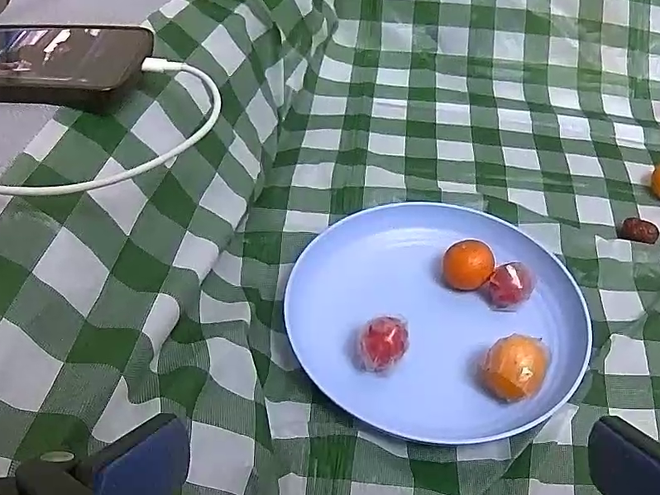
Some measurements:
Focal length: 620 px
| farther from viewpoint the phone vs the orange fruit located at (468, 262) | the orange fruit |
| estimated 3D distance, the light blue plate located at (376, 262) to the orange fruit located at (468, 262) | 6.5 centimeters |
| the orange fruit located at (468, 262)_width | 3.5 centimeters |
